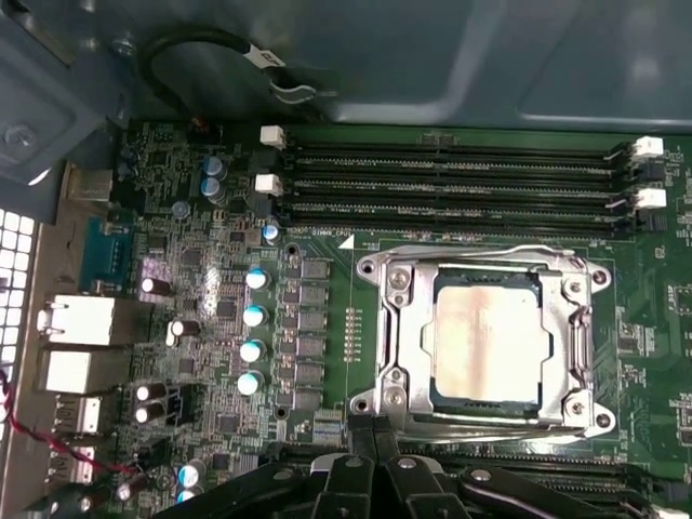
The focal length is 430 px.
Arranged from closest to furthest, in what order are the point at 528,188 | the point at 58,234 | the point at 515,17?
the point at 515,17, the point at 58,234, the point at 528,188

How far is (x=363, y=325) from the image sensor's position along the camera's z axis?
0.175 meters

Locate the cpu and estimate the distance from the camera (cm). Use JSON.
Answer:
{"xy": [487, 346], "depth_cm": 16.4}

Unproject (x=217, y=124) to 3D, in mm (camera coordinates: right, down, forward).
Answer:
(-56, -62, 191)

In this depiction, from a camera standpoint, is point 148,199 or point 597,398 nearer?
point 597,398

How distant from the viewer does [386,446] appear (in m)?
0.129

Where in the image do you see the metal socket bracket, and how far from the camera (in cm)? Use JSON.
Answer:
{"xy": [395, 325], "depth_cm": 17.0}

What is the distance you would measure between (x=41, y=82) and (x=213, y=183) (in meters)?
0.070

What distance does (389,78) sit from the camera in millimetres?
159

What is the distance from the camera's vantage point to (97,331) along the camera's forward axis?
15.0 centimetres

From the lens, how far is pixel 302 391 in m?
0.167

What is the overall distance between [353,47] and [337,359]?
0.378ft

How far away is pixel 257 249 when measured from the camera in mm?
182

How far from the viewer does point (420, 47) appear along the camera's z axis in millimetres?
140

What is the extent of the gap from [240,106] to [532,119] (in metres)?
0.122

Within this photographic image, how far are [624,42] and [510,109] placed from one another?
0.152 ft

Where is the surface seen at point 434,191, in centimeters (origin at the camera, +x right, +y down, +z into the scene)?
(3.7, -3.0, 17.8)

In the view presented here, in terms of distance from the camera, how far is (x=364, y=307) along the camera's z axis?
0.176 meters

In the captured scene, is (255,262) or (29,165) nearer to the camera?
(29,165)
